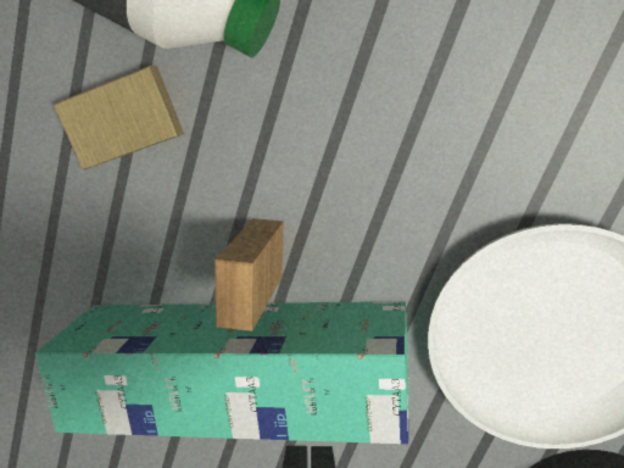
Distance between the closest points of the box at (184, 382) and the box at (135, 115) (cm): 8.7
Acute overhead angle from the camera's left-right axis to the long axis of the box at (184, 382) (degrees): 5
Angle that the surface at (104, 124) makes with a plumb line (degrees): 90
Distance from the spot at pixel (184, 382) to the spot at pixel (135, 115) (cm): 14.2
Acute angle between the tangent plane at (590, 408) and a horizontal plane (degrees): 38
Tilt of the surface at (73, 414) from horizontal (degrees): 0
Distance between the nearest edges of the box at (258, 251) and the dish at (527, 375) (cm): 8.5
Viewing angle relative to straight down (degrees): 20
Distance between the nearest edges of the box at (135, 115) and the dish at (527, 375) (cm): 16.1
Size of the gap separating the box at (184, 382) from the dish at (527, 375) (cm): 1.1
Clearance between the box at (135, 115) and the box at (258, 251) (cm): 5.9
